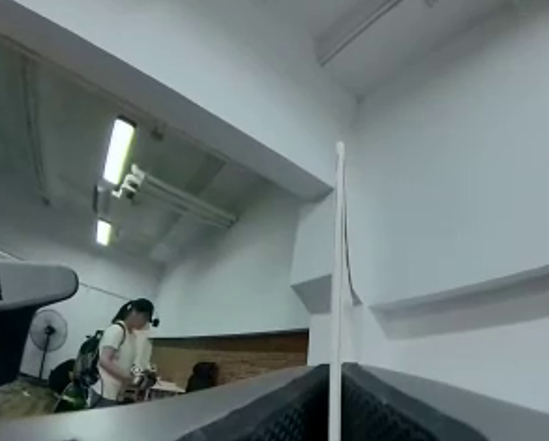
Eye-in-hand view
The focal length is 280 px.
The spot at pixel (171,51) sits 1.248m from the camera.
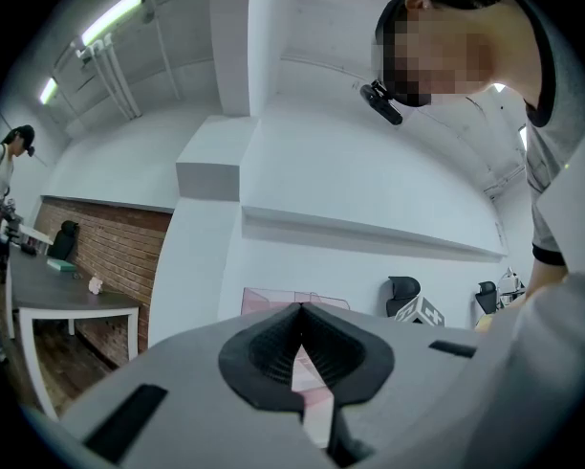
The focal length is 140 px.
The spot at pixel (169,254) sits 0.656m from the camera.
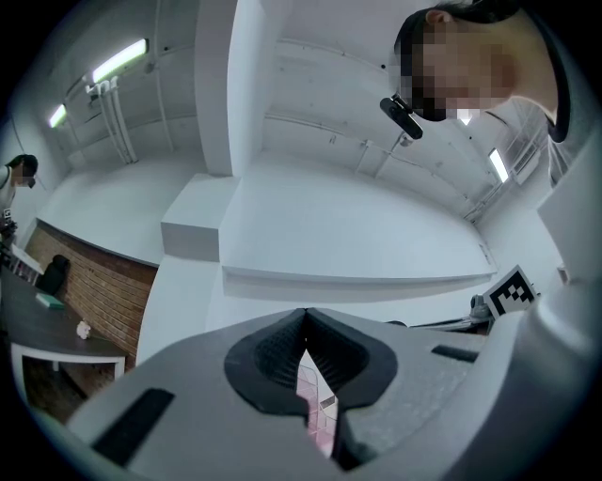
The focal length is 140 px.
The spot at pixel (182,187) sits 1.111m from the camera.
